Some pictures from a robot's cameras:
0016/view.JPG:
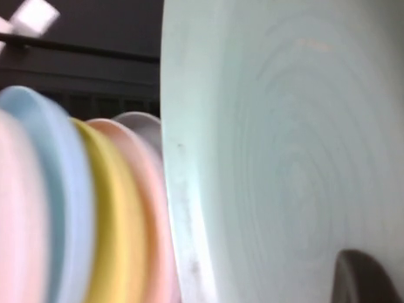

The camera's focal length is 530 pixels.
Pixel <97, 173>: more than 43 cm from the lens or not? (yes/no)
no
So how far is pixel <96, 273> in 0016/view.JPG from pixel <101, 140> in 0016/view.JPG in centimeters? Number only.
8.3
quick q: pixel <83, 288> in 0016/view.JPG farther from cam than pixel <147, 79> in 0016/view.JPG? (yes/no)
no
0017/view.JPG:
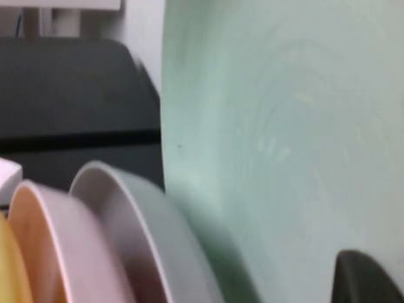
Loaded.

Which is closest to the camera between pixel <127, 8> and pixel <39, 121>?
pixel <39, 121>
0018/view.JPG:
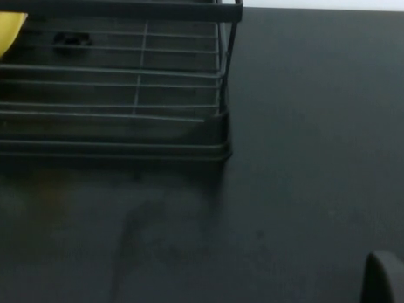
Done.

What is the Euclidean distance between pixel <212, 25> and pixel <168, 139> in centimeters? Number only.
18.9
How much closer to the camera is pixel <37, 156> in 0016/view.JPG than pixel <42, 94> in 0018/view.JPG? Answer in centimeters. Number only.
13.4
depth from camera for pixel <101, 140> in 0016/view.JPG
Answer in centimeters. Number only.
34.0
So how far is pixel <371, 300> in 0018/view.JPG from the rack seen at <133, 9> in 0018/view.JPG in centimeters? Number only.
27.4
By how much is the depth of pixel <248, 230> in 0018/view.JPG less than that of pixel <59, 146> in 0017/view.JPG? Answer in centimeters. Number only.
10.3
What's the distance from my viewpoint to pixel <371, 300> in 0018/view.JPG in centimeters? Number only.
11.2
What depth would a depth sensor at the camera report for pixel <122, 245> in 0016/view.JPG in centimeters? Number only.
31.4
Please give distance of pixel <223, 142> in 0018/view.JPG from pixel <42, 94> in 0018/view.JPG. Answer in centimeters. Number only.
16.5
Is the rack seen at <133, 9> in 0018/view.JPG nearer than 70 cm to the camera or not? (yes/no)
yes
